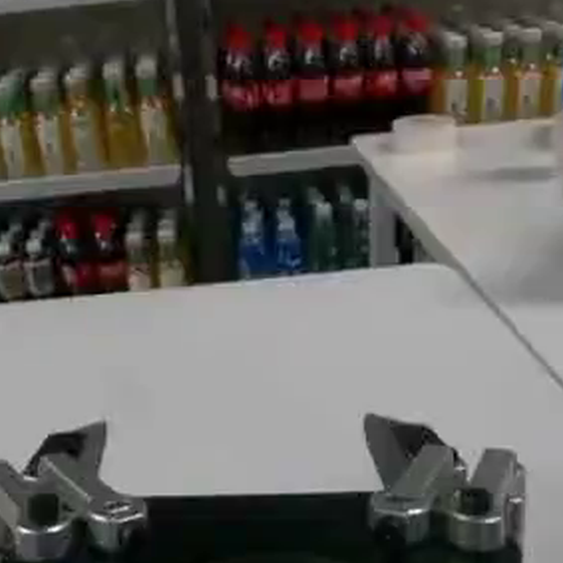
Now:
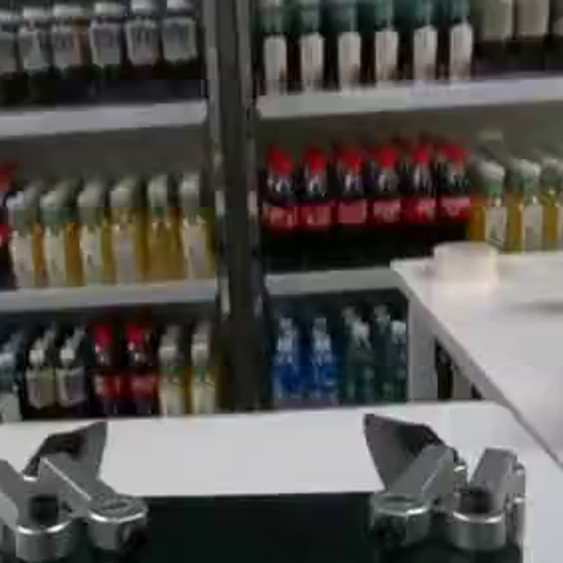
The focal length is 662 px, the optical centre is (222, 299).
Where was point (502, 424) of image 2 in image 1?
[451, 282]
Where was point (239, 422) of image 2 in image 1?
[202, 292]
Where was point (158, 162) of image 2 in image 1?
[112, 43]
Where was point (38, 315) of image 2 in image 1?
[1, 207]
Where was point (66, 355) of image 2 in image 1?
[32, 247]
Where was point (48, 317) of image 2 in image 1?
[11, 209]
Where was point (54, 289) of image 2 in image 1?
[15, 180]
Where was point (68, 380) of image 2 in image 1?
[36, 272]
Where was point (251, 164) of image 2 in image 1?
[208, 43]
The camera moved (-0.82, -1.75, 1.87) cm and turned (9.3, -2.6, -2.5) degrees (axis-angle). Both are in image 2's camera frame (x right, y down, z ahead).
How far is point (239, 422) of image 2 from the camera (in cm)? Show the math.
Same point in image 1: (202, 292)
Lens distortion: small
Corrected for the turn = (202, 292) rotated by (-9.3, 2.6, 2.5) degrees = (230, 400)
Parallax in y = 400 - 422 = -22 px
Pixels from centre = 400 - 299 = 101 px
Depth = (focal length * move down - pixels from centre * move ahead) / parallax = (662 * (-1.75) - 101 * 1.87) / (-22) = (-1158.5 - 188.87) / (-22) = -1347.37 / (-22) = 61.2 cm
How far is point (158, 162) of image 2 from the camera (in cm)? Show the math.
Same point in image 1: (112, 43)
Lens distortion: small
Corrected for the turn = (112, 43) rotated by (-9.3, 2.6, 2.5) degrees = (156, 158)
Parallax in y = 158 - 162 = -4 px, too small to triangulate
Estimated depth ~ 162.9 cm
